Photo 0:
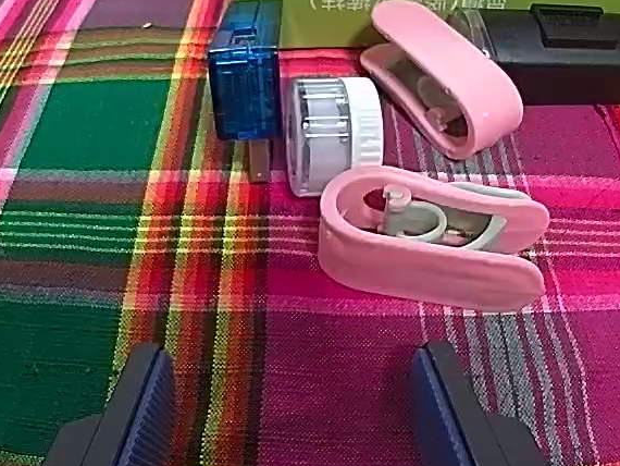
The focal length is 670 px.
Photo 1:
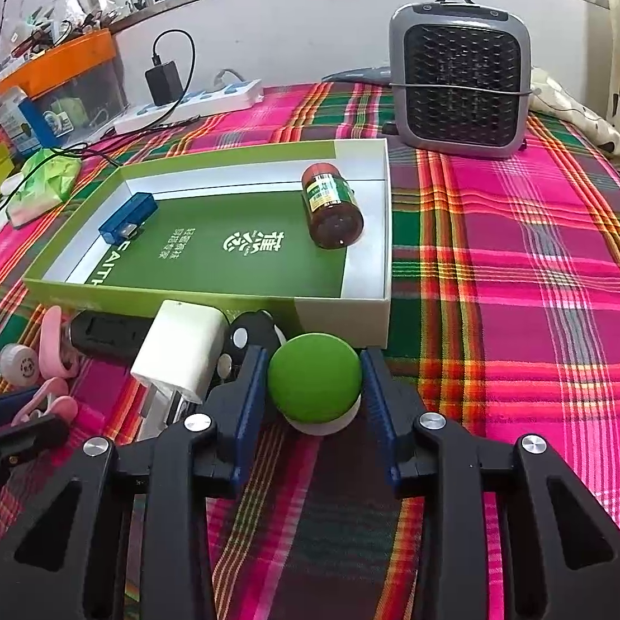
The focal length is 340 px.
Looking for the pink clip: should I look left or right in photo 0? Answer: Right.
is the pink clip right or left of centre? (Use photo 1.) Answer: Left.
